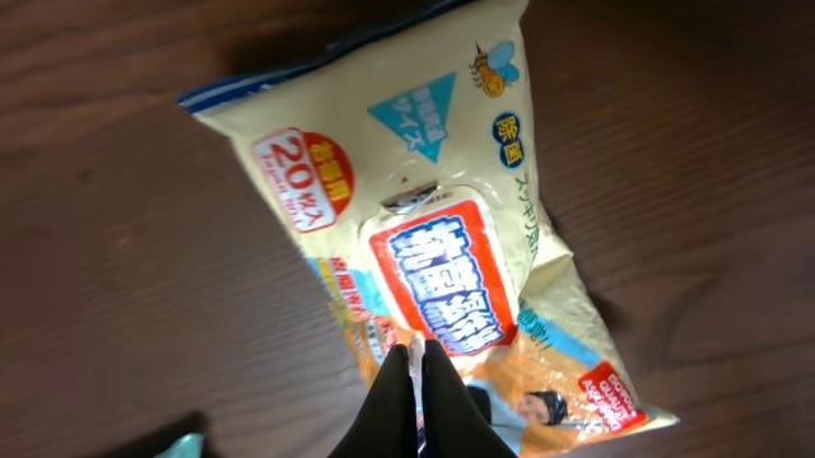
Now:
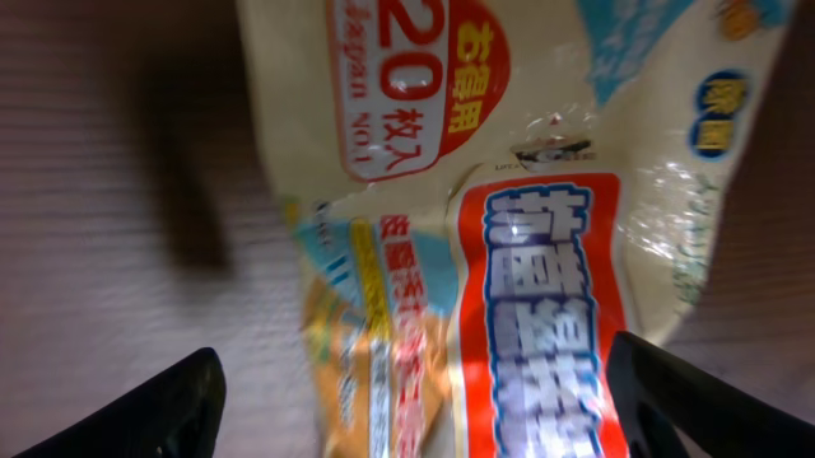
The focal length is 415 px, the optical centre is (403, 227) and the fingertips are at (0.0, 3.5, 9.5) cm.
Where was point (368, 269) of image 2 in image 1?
[331, 285]
